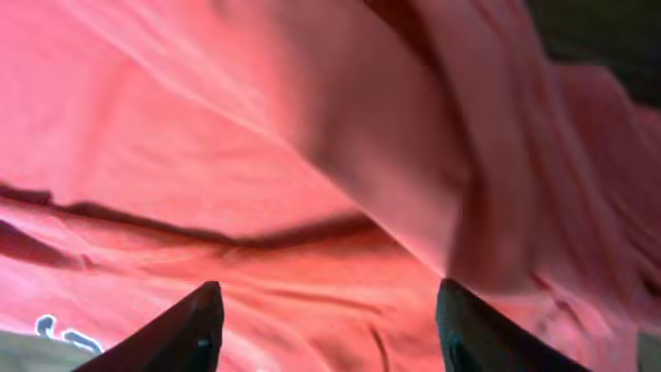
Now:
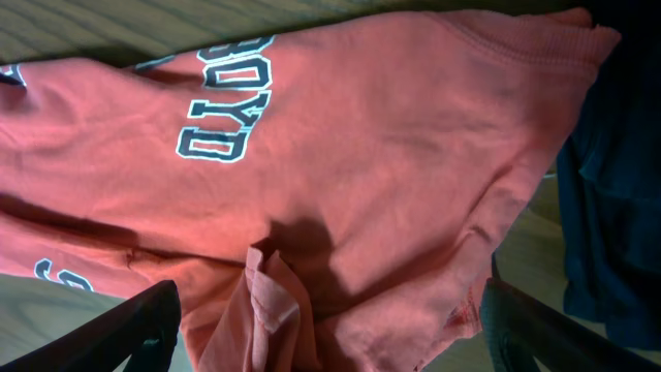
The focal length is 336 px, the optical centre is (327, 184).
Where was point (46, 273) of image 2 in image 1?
[50, 331]
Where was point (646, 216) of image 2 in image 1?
out of view
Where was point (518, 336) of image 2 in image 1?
on the gripper
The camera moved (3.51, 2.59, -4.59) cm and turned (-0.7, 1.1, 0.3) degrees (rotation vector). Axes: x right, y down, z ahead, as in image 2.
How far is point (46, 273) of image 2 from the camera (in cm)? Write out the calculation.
Match in image 1: (50, 331)
Lens distortion: small
Corrected for the turn = (50, 331) rotated by (0.7, -1.1, -0.3) degrees = (41, 330)
Shift in y = 330 − 273 = 57 px
Pixels from centre = 330 − 184 = 146 px
Depth = (focal length × move down − pixels from centre × move ahead) ÷ shift = (336 × 2.59 − 146 × (-4.59)) ÷ 57 = (870.24 − (-670.14)) ÷ 57 = 1540.38 ÷ 57 = 27.0 cm
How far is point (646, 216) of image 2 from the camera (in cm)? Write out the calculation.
Match in image 1: out of view, so can't triangulate
Estimated depth ≈ 14.4 cm
